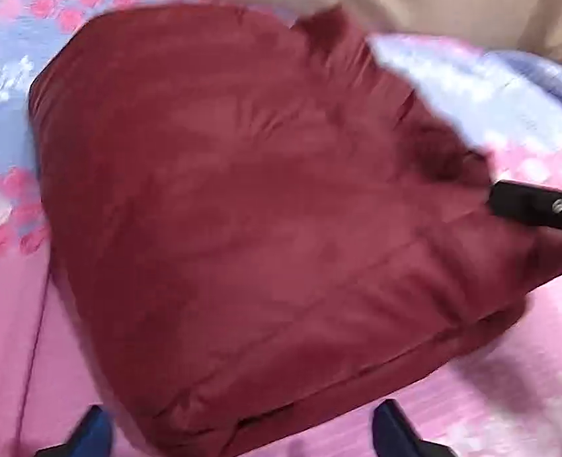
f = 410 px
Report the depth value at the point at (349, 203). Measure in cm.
It's roughly 15.2 cm from the lens.

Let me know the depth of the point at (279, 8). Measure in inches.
Roughly 20.9 in from the viewpoint.

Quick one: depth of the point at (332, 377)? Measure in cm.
It's about 12.5 cm away.

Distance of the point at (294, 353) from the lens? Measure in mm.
It's 116 mm away.

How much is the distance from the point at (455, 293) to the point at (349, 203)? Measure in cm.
The distance is about 5.4 cm.

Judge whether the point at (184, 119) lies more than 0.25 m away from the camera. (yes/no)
No.

